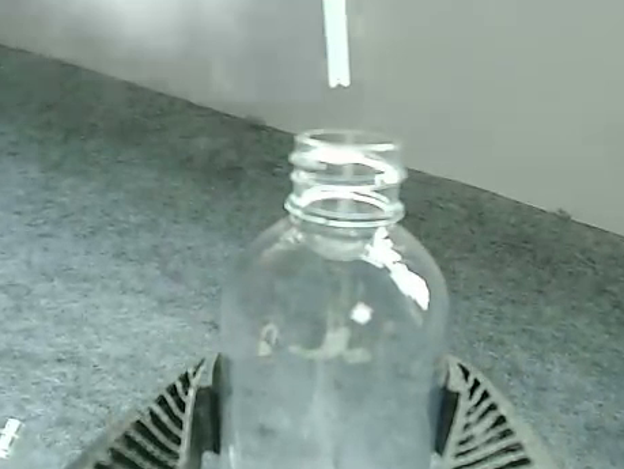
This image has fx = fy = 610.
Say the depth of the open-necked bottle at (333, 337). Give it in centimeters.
13.0 cm

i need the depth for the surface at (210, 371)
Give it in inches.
5.8 in

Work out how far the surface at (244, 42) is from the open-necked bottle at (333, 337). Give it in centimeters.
39.6 cm

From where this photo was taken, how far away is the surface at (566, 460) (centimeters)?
25.4 cm

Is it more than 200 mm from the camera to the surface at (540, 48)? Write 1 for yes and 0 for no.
1

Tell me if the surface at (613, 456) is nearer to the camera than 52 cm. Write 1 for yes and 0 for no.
1

